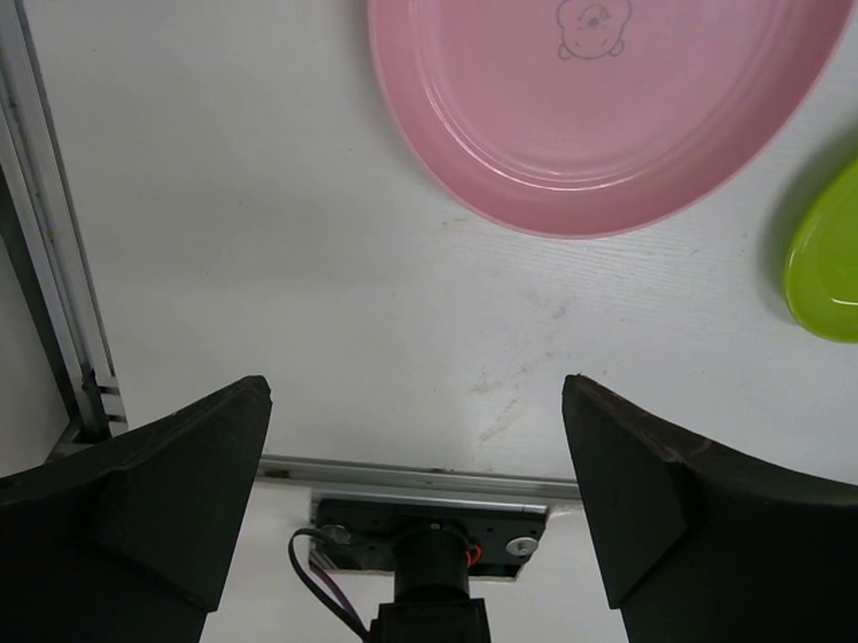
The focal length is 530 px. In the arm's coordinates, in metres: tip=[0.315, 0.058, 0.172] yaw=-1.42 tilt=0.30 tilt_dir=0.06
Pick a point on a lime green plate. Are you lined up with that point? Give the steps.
Lime green plate: pixel (821, 281)
Spot straight below the gripper: (412, 194)
Error right in the picture: about 0.245 m
Error up in the picture: about -0.056 m
Picture right, in the arm's axes = (cos(yaw), sin(yaw)) = (cos(-1.42), sin(-1.42)) = (0.150, -0.989)
Picture up, in the arm's axes = (-sin(yaw), cos(yaw)) = (0.989, 0.150)
Move = error right * picture right + error up * picture up = 0.245 * (0.150, -0.989) + (-0.056) * (0.989, 0.150) = (-0.019, -0.251) m
Target = tip + move = (0.315, 0.058) + (-0.019, -0.251) = (0.296, -0.193) m
Length of the move = sqrt((-0.019)^2 + (-0.251)^2) = 0.252 m
Lined up (within 0.02 m)? 0.252 >= 0.02, so no
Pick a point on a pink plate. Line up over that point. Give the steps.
Pink plate: pixel (567, 117)
Spot straight below the gripper: (412, 194)
Error right in the picture: about 0.077 m
Error up in the picture: about 0.040 m
Picture right, in the arm's axes = (cos(yaw), sin(yaw)) = (cos(-1.42), sin(-1.42)) = (0.150, -0.989)
Picture up, in the arm's axes = (-sin(yaw), cos(yaw)) = (0.989, 0.150)
Move = error right * picture right + error up * picture up = 0.077 * (0.150, -0.989) + 0.040 * (0.989, 0.150) = (0.051, -0.070) m
Target = tip + move = (0.315, 0.058) + (0.051, -0.070) = (0.366, -0.012) m
Length of the move = sqrt(0.051^2 + (-0.070)^2) = 0.087 m
Lined up already (within 0.02 m)? 0.087 >= 0.02, so no
